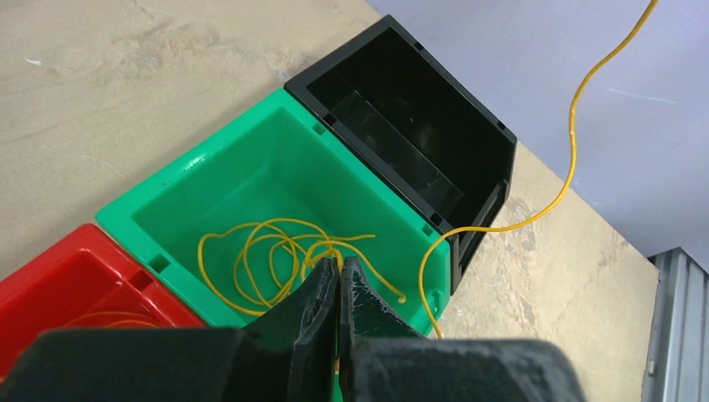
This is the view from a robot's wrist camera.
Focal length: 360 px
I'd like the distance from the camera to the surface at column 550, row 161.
I'd estimate 44.5 cm.

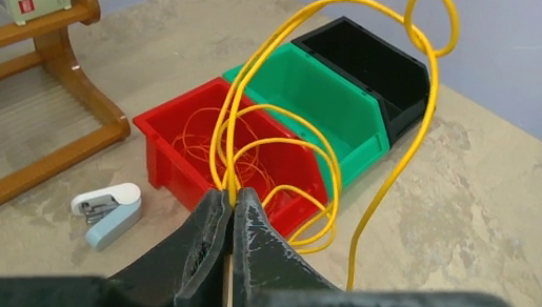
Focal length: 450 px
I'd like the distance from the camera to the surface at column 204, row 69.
I'd estimate 63.9 cm.

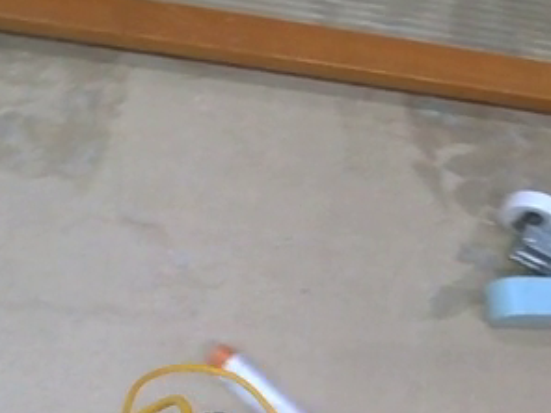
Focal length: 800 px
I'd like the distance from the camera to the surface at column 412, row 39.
I'd estimate 35.4 cm.

